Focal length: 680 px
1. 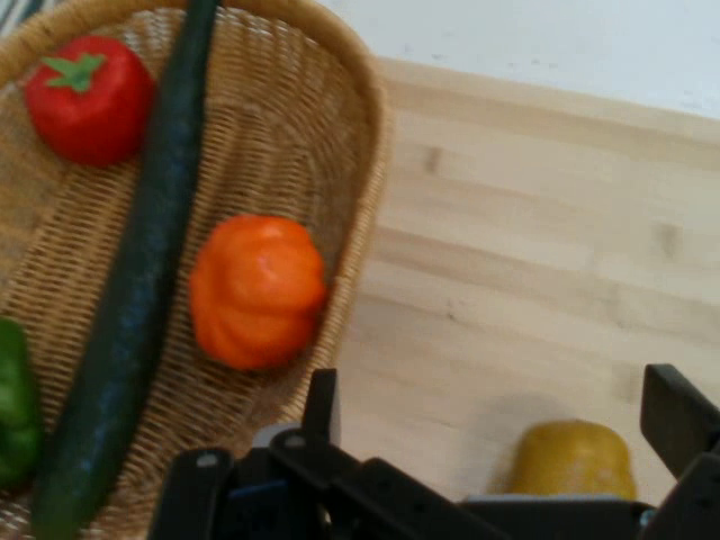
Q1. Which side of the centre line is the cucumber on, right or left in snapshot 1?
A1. Left.

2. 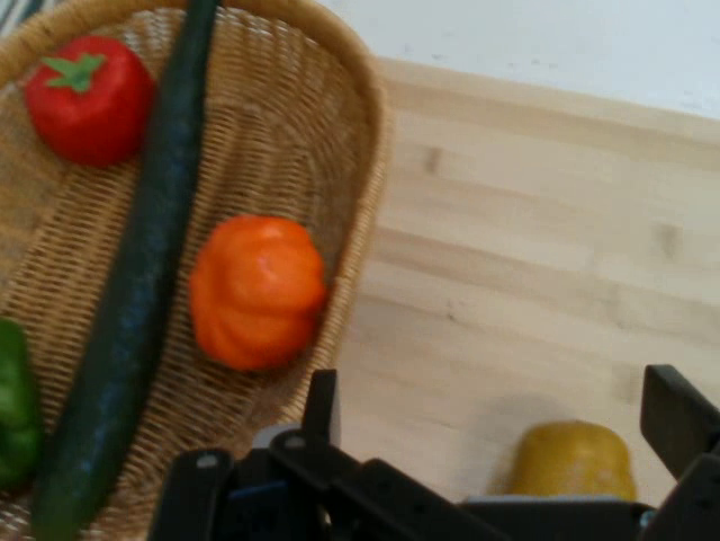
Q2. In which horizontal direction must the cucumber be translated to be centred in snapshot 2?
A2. Right.

